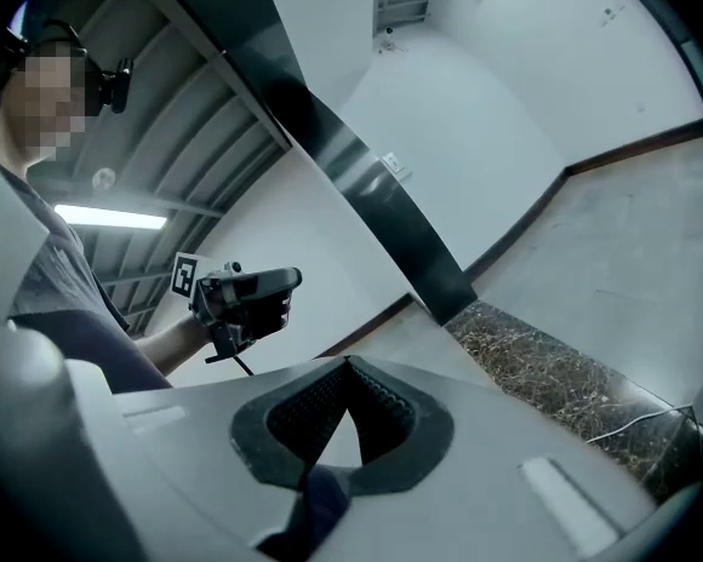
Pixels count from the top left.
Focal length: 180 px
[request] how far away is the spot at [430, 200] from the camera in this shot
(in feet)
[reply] 5.5
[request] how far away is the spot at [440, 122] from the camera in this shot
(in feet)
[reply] 4.9
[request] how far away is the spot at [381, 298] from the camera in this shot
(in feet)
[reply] 7.8
